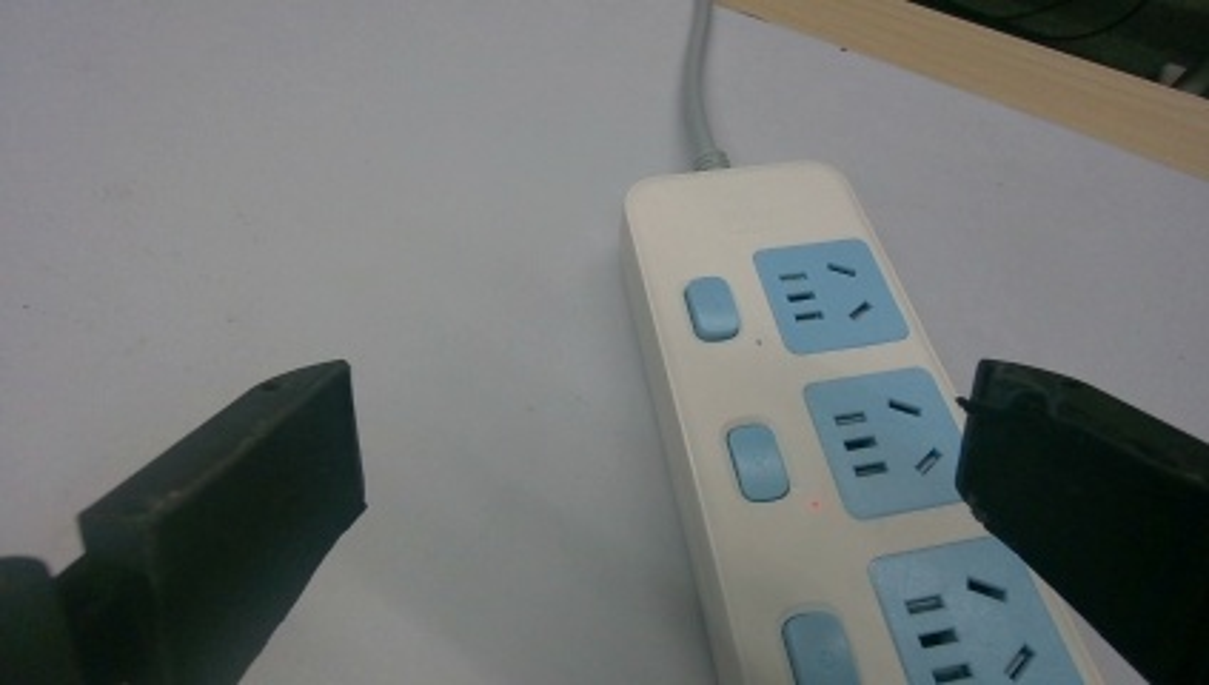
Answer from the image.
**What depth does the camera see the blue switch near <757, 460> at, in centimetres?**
14.2 centimetres

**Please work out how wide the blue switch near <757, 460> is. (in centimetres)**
1.1 centimetres

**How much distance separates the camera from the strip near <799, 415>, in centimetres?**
14.9 centimetres

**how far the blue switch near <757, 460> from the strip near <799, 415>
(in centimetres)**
1.7 centimetres

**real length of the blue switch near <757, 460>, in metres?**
0.017 metres

